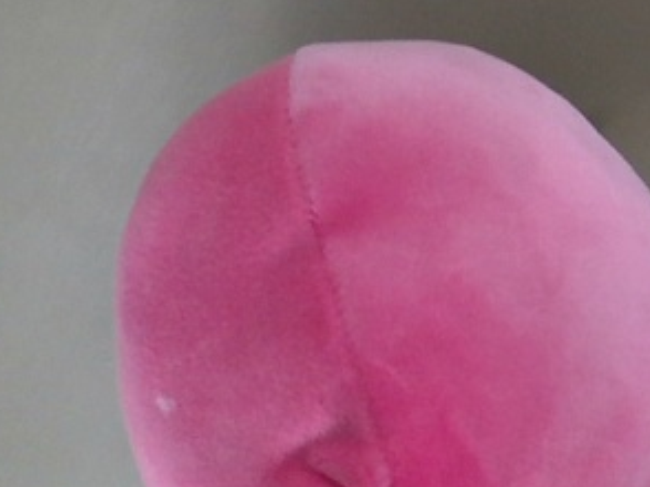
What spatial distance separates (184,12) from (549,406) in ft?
1.187

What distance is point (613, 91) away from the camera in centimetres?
48.6

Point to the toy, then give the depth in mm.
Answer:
(416, 370), 172 mm

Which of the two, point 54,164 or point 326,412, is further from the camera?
point 54,164

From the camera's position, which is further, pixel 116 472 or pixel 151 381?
pixel 116 472

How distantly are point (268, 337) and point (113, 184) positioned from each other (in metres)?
0.411

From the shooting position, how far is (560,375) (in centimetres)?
18.0

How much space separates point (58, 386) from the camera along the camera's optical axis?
69.4 centimetres

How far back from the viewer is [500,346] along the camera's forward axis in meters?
0.179

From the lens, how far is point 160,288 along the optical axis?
0.178m

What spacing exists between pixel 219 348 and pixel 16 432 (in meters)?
0.629

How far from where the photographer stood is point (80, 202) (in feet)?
1.874

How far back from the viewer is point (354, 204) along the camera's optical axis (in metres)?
0.180

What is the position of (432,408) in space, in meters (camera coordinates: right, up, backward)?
(0.022, -0.034, -0.172)

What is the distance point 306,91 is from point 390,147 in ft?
0.072

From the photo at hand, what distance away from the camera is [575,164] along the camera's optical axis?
7.82 inches

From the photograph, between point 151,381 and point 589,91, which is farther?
point 589,91

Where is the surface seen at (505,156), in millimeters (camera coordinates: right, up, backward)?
(41, 19, -192)
